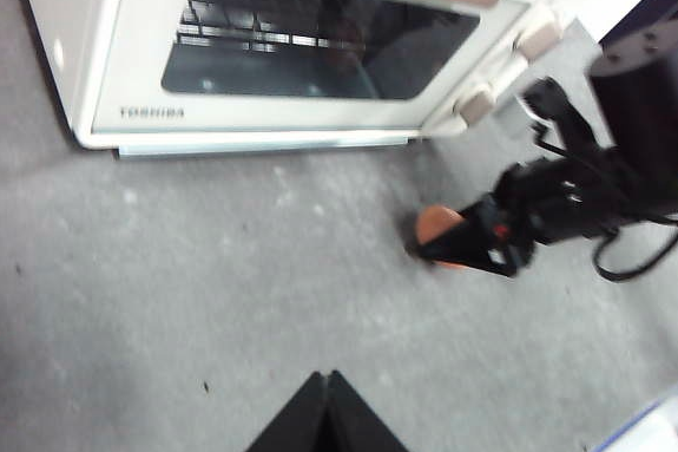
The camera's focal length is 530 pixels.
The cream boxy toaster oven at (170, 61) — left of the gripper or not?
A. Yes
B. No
A

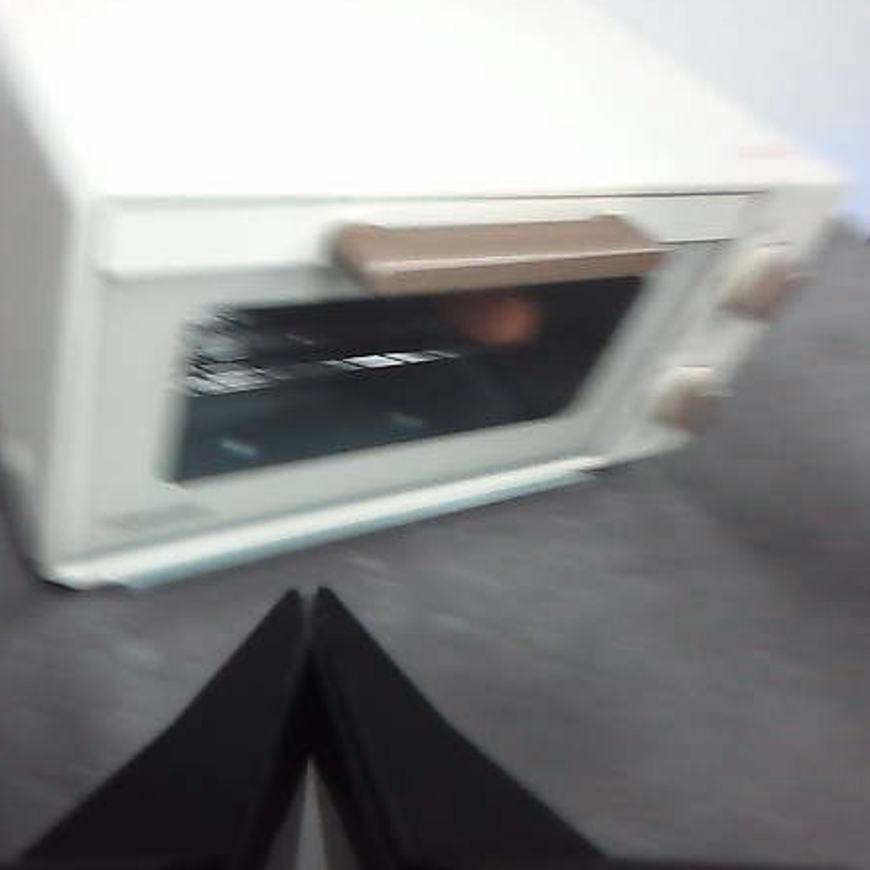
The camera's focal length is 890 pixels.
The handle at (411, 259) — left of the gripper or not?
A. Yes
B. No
B

